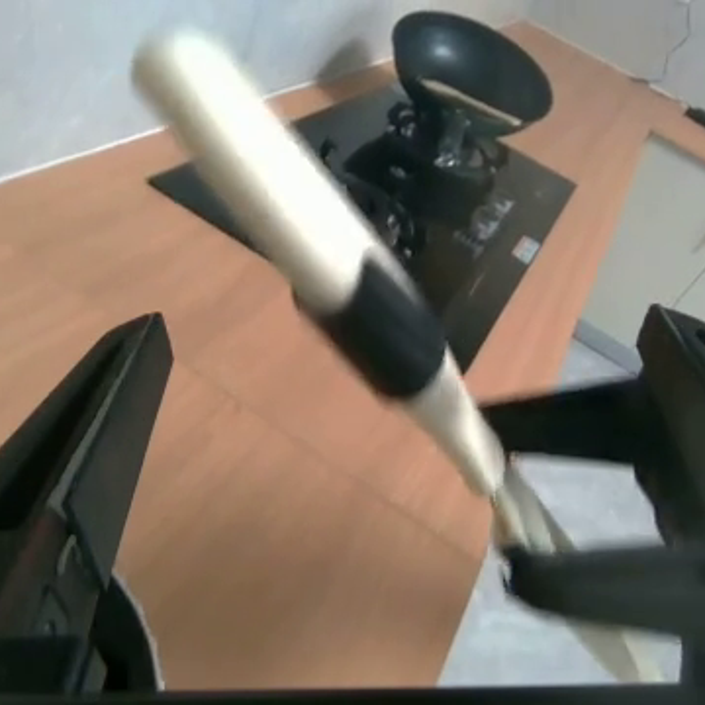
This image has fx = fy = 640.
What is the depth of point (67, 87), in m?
0.604
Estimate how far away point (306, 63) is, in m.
0.992
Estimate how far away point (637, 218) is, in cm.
186.3
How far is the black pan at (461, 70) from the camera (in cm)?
102.7
